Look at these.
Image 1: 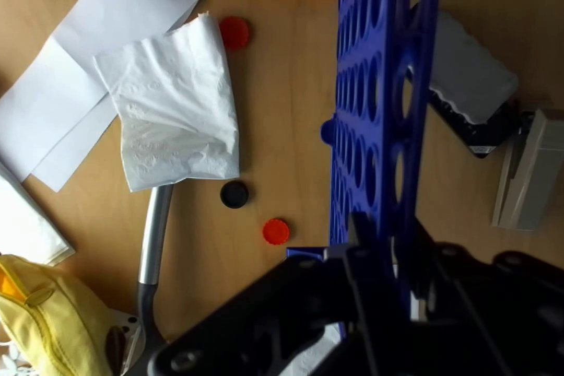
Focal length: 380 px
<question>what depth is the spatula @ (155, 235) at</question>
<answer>~413mm</answer>
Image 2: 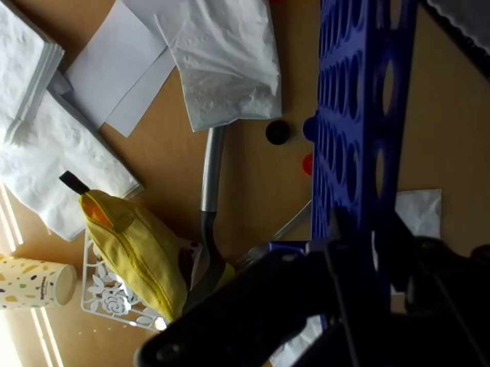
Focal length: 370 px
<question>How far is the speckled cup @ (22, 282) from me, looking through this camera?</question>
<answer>~528mm</answer>
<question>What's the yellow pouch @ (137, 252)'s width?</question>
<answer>~89mm</answer>
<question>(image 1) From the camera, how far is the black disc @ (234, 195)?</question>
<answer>~419mm</answer>
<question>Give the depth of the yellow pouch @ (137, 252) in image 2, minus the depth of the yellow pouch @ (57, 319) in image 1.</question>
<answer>73mm</answer>
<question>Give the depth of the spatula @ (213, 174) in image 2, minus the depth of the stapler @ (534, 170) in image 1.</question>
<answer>112mm</answer>
